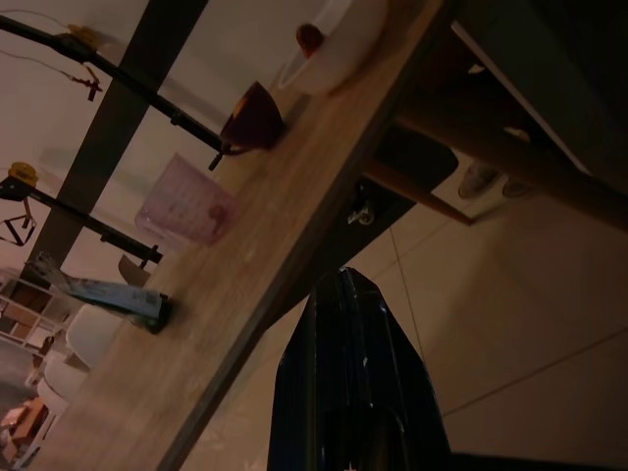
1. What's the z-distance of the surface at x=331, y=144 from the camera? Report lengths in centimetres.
35.5
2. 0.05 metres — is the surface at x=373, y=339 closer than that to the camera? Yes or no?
no
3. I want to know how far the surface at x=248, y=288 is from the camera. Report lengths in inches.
13.7
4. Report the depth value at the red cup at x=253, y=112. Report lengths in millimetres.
471
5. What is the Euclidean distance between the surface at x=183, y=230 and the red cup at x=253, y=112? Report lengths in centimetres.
17.1
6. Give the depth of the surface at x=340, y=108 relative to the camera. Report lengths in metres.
0.378
